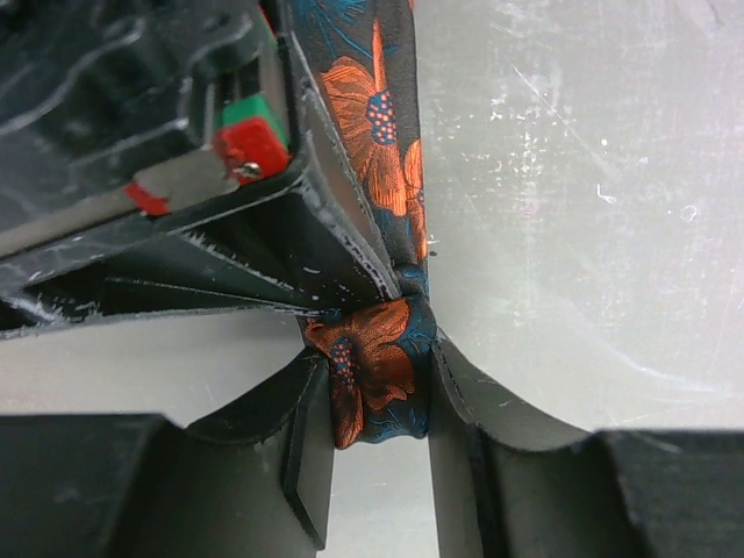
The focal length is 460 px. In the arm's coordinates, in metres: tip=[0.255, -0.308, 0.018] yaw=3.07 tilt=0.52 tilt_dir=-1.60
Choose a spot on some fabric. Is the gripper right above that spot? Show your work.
Fabric: at (357, 41)
Going straight down, the gripper lands at: (380, 338)
Offset right in the picture ≈ -0.005 m
Offset up in the picture ≈ 0.086 m
Picture right, in the arm's axes = (cos(yaw), sin(yaw)) = (cos(3.07), sin(3.07)) = (-0.997, 0.072)
Picture up, in the arm's axes = (-sin(yaw), cos(yaw)) = (-0.072, -0.997)
Move = offset right × picture right + offset up × picture up = -0.005 × (-0.997, 0.072) + 0.086 × (-0.072, -0.997) = (-0.001, -0.086) m
Goal = tip + move = (0.255, -0.308) + (-0.001, -0.086) = (0.254, -0.394) m
Length of the move = √((-0.001)² + (-0.086)²) = 0.086 m
Lined up (within 0.02 m)? 0.086 ≥ 0.02, so no
